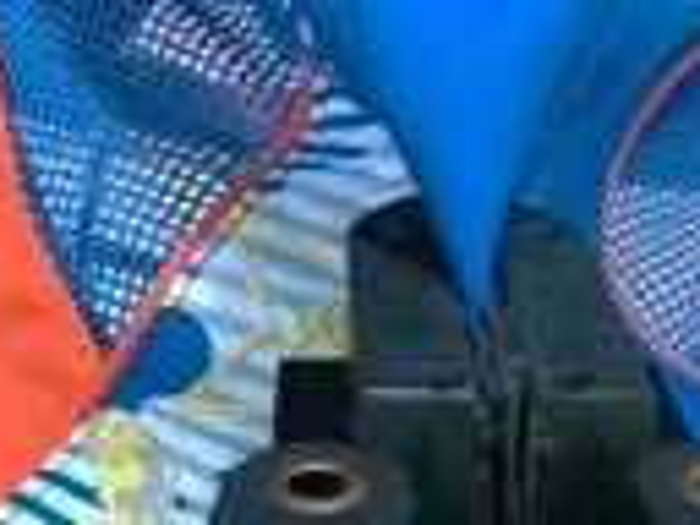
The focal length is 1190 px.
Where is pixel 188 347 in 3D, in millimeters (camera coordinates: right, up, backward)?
(-17, -9, -126)

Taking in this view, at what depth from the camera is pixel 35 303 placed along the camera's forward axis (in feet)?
0.424

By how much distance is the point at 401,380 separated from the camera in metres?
0.082

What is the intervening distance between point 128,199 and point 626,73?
5.6 cm

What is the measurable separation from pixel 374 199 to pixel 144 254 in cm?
2.6

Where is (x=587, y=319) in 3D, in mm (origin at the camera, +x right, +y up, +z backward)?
(18, -4, -88)

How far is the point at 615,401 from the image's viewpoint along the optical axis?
79 mm

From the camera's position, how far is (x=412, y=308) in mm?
92

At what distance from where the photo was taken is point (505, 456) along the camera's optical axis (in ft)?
0.275

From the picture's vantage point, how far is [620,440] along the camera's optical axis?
80 millimetres

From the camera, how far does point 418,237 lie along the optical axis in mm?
107

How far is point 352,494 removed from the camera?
71mm

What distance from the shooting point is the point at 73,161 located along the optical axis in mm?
136

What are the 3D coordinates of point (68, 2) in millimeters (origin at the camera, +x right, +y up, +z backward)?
(-34, 31, -141)

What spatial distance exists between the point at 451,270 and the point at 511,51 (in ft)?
0.078

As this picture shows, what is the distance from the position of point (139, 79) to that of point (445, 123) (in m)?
0.048
